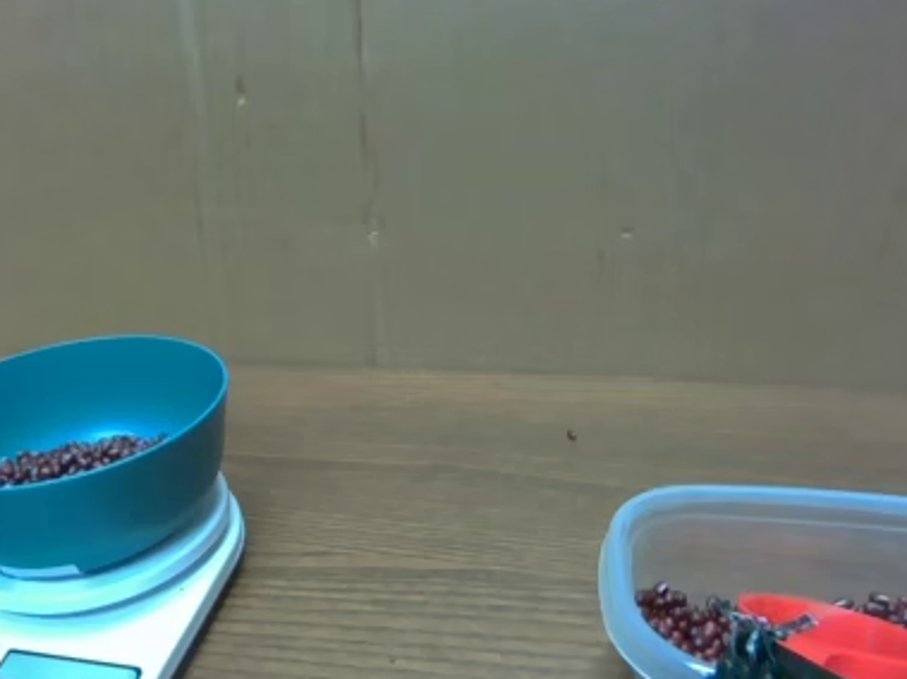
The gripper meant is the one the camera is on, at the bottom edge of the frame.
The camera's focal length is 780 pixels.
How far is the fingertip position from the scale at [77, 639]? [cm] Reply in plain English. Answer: I'd put it at 28.6 cm.
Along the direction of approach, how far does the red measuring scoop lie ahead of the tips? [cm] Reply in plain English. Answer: I'd say 13.4 cm.
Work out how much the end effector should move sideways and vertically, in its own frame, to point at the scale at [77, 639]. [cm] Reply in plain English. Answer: It's 11.8 cm to the left and 17.4 cm down in the gripper's frame.
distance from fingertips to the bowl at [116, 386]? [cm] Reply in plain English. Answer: 39.3 cm, roughly.
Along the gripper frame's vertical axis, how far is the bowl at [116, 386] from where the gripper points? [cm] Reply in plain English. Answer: The up/down move of the end effector in its own frame that lines it up with the bowl at [116, 386] is 12.1 cm down.
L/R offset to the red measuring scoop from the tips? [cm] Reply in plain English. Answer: Something like 18.6 cm to the right.
